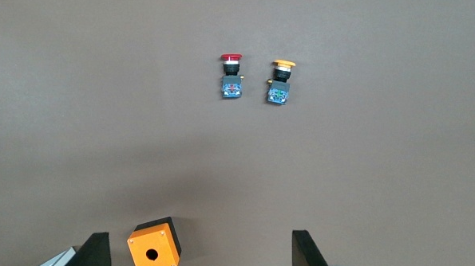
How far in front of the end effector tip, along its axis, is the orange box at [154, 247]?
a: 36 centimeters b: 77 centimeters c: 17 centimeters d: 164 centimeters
a
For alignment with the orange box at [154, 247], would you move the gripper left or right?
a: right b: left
b
